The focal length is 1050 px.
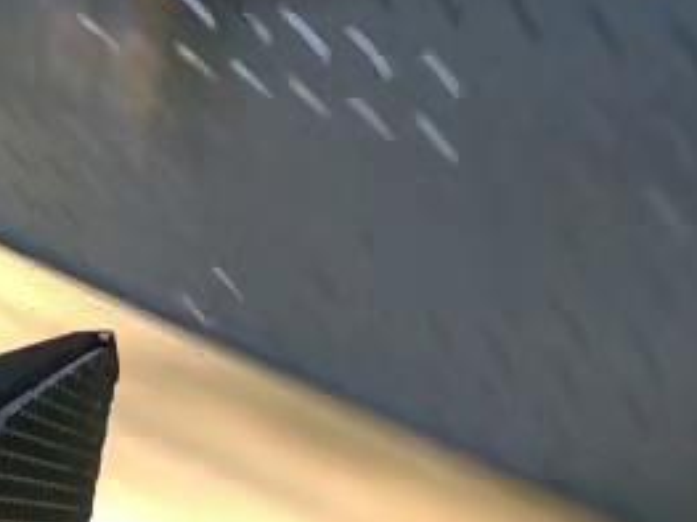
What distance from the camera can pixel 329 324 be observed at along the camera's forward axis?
38.4 cm

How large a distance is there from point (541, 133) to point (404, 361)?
0.121 m

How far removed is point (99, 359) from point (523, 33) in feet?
0.610

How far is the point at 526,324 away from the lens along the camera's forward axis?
12.84 inches

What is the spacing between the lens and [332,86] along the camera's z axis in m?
0.308

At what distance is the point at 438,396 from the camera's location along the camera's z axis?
1.220ft

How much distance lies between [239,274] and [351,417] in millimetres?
70

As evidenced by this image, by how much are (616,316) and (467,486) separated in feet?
0.345

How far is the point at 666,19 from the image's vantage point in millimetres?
239

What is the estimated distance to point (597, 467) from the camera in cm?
34.8

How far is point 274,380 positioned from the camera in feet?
1.386

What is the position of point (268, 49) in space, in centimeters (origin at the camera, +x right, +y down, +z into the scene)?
(-2.4, -6.3, 31.2)

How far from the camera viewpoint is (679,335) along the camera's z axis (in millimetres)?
295

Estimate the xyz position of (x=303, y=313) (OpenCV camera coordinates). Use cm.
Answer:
(-1.7, 2.0, 39.0)

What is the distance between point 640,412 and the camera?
0.322 meters

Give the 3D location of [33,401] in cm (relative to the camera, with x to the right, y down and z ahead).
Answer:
(-2.5, 1.1, 8.3)
